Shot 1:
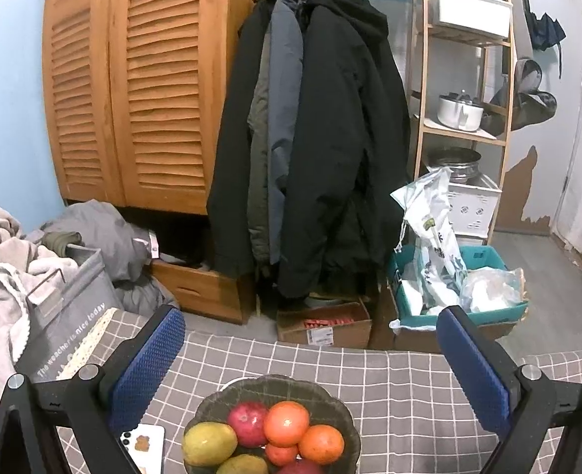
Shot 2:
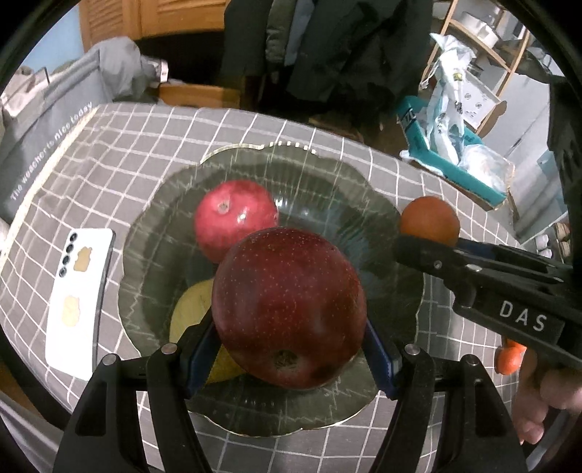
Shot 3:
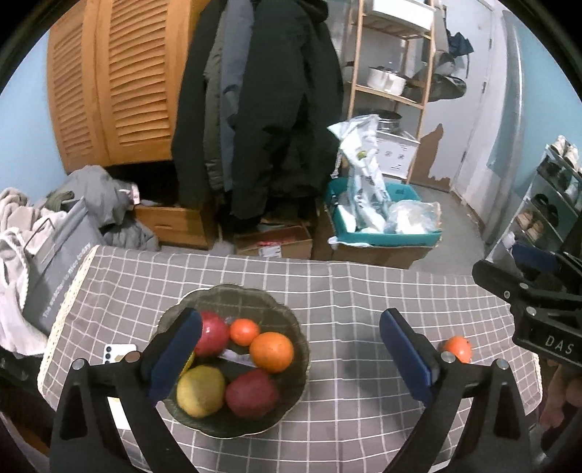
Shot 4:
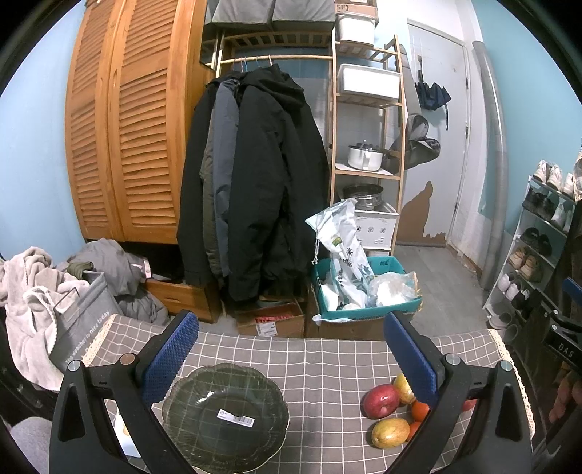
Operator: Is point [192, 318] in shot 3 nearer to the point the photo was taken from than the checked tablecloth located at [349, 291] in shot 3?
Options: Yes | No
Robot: Yes
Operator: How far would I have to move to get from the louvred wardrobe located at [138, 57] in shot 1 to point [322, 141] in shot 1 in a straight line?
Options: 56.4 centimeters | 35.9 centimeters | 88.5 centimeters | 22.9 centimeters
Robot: 56.4 centimeters
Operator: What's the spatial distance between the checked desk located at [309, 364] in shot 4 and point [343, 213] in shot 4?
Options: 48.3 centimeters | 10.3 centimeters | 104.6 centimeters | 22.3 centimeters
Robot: 48.3 centimeters
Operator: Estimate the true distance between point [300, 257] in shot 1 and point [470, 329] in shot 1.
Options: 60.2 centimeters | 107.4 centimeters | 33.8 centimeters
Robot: 60.2 centimeters
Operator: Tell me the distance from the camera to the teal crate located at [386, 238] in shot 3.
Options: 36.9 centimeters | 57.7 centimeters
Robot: 57.7 centimeters
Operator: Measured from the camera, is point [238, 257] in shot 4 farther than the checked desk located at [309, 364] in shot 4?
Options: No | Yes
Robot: Yes
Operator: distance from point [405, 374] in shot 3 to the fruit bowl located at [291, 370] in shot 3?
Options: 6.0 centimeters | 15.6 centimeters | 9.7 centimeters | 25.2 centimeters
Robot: 25.2 centimeters
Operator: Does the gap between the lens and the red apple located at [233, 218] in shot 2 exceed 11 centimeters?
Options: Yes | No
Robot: Yes
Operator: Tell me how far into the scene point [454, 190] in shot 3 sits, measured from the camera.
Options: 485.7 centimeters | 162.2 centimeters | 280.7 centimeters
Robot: 162.2 centimeters
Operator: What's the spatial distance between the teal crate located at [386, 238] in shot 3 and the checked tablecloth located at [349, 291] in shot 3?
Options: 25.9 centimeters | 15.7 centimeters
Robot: 25.9 centimeters
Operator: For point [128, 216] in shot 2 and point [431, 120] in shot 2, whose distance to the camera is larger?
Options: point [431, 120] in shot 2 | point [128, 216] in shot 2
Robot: point [431, 120] in shot 2
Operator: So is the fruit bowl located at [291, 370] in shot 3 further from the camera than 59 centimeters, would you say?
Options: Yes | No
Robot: No
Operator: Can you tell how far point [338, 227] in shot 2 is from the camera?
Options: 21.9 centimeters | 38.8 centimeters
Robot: 21.9 centimeters
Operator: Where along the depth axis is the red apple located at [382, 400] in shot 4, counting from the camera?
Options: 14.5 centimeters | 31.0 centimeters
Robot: 31.0 centimeters
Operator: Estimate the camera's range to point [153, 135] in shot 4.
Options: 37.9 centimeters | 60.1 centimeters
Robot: 60.1 centimeters
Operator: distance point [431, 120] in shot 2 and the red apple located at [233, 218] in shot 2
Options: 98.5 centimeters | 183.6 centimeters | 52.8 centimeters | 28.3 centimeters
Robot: 52.8 centimeters
